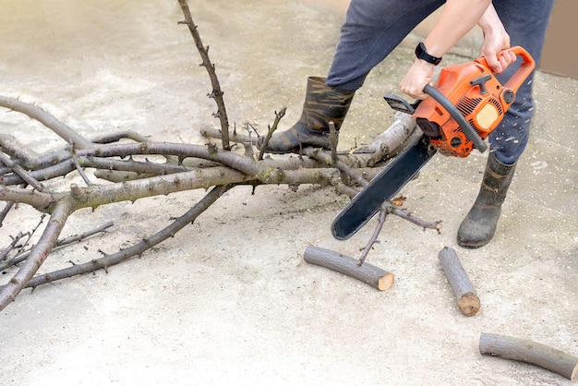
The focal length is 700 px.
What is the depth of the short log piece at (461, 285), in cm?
232.8
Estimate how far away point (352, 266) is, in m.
2.420
